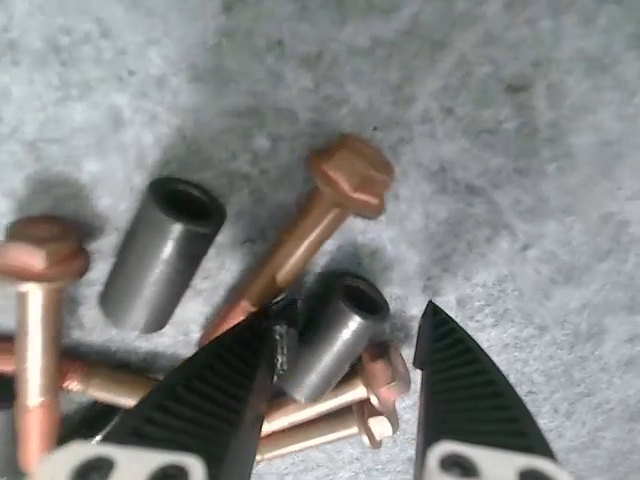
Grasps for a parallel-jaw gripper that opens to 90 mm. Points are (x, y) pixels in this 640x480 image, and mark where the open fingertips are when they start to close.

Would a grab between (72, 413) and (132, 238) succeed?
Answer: No

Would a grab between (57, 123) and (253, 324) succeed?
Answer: No

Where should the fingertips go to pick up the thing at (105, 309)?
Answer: [[131, 339], [200, 110]]

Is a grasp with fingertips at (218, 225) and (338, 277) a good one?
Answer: No

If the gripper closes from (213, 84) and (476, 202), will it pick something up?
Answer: Yes

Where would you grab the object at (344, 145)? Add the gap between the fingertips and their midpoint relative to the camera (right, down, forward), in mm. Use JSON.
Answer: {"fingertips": [[250, 95], [416, 240]], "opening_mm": 53, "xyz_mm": [3, -15, 104]}

